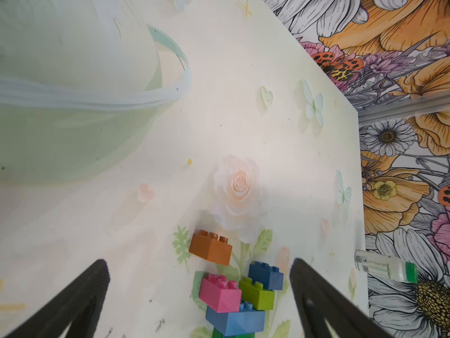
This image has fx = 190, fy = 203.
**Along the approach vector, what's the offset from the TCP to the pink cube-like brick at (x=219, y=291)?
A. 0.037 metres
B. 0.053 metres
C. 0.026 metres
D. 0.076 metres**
B

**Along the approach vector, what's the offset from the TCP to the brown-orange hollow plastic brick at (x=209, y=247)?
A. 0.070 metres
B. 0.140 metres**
A

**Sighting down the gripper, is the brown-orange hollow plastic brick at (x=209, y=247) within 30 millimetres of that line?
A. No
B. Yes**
A

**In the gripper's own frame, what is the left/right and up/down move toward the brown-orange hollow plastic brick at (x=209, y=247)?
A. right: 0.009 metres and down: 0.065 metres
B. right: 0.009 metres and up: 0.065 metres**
A

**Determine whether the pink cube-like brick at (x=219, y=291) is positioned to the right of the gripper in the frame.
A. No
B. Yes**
B

